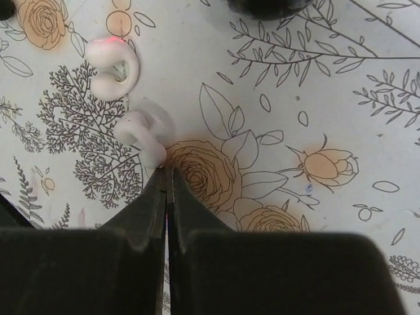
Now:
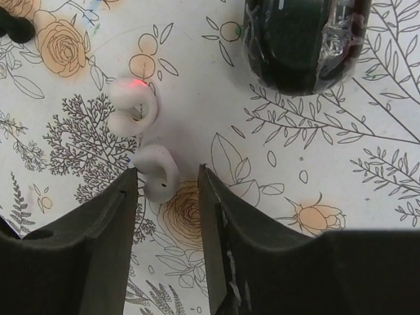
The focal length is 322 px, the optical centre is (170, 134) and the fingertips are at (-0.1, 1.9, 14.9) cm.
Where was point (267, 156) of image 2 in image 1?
[260, 100]
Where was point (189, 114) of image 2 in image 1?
[172, 67]
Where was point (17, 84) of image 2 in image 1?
[7, 65]
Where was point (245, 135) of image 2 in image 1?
[233, 80]
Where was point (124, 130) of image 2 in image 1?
[108, 94]
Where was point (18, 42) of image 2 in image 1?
[0, 20]
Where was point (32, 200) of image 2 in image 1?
[36, 183]
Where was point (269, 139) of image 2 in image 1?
[259, 81]
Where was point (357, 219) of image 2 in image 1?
[372, 161]
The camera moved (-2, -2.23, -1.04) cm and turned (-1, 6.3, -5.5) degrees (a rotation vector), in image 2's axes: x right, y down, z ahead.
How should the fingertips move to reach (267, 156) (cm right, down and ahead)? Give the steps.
Match in image 1: (260, 100)
Lens distortion: small
Without the rotation = (260, 100) rotated by (1, -6.3, 5.5) degrees = (226, 102)
Disparity in y = 102 − 156 = -54 px
Pixels from centre = 102 − 134 = -32 px
Depth = (focal length × move down − pixels from centre × move ahead) / disparity = (322 × (-2.23) − (-32) × (-1.04)) / (-54) = (-718.06 − 33.28) / (-54) = -751.34 / (-54) = 13.9 cm
Right of the camera = (x − centre x) × depth / focal length = (267 − 170) × 13.9 / 322 = 4.2 cm
Down from the camera = (y − centre y) × depth / focal length = (156 − 134) × 13.9 / 322 = 0.9 cm
From the fingertips = (right, down, depth) − fingertips = (4.2, 0.9, 13.9) − (-0.1, 1.9, 14.9) = (4.3, -1.0, -1.0) cm
Between the fingers? maybe
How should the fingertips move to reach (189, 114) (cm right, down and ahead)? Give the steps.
Match in image 1: (172, 67)
Lens distortion: small
Without the rotation = (172, 67) rotated by (1, -6.3, 5.5) degrees = (143, 60)
Disparity in y = 60 − 114 = -54 px
Pixels from centre = 60 − 134 = -74 px
Depth = (focal length × move down − pixels from centre × move ahead) / disparity = (322 × (-2.23) − (-74) × (-1.04)) / (-54) = (-718.06 − 76.96) / (-54) = -795.02 / (-54) = 14.7 cm
Right of the camera = (x − centre x) × depth / focal length = (189 − 170) × 14.7 / 322 = 0.9 cm
Down from the camera = (y − centre y) × depth / focal length = (114 − 134) × 14.7 / 322 = -0.9 cm
From the fingertips = (right, down, depth) − fingertips = (0.9, -0.9, 14.7) − (-0.1, 1.9, 14.9) = (1.0, -2.8, -0.2) cm
Between the fingers? no
